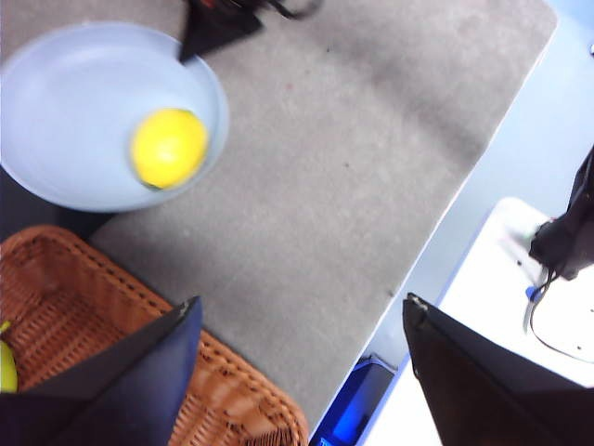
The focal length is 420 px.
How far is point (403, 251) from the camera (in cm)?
47.0
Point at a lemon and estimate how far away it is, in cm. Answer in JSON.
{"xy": [168, 148], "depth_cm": 41.8}
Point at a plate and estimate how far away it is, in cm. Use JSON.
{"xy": [75, 103], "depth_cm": 46.8}
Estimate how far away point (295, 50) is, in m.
0.58
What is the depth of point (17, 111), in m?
0.44
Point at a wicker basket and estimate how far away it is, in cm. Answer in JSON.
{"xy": [84, 317], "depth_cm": 38.0}
